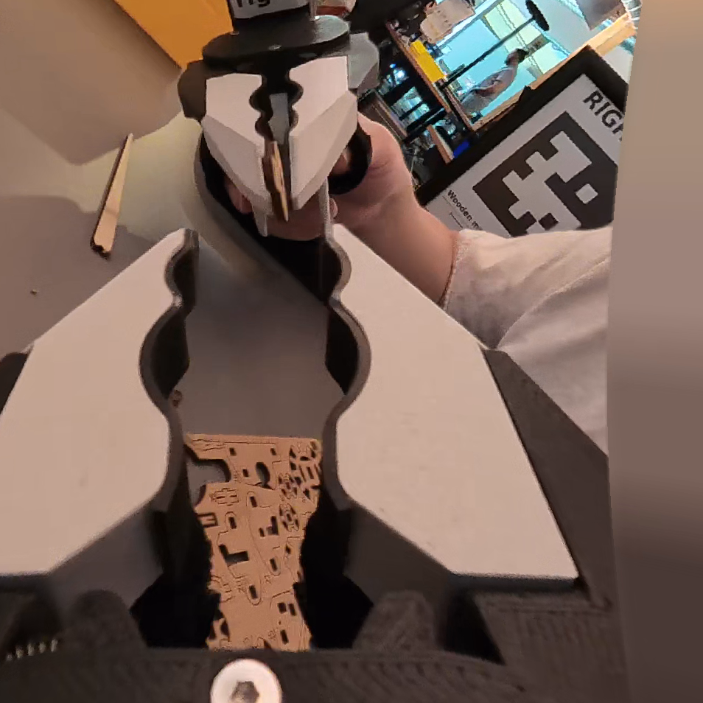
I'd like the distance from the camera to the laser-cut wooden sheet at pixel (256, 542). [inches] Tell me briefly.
Maybe 9.1 inches.
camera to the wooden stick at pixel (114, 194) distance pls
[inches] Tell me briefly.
10.1 inches, roughly.
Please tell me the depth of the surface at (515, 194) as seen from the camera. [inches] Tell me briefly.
Close to 33.1 inches.
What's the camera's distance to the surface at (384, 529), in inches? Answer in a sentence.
Its depth is about 2.8 inches.
